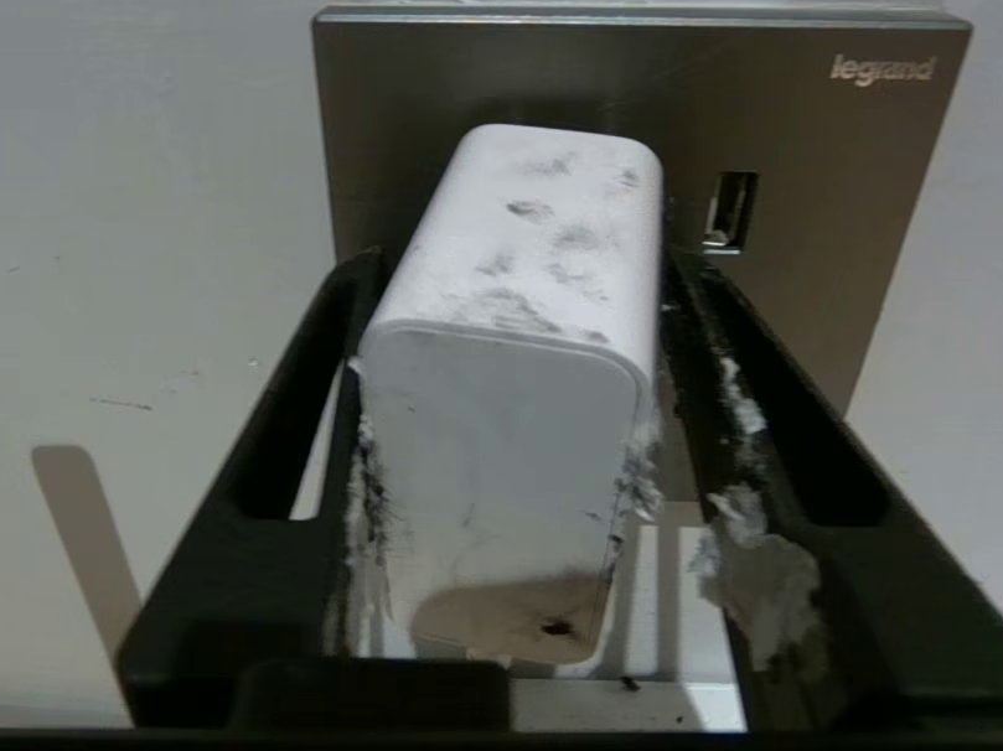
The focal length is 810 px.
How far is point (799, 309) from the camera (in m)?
0.131
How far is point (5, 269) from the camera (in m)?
0.144
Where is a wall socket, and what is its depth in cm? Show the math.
Pixel: (817, 218)
Edges: (313, 39), (910, 218)
Apparent span = sqrt((910 - 313)^2 + (218 - 39)^2) = 623 px
Actual span: about 9.2 cm
Depth = focal length * actual span / apparent span = 810 * 9.2 / 623 = 12.0 cm
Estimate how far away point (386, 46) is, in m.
0.114
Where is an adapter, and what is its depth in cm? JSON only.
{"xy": [520, 379], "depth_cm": 8.8}
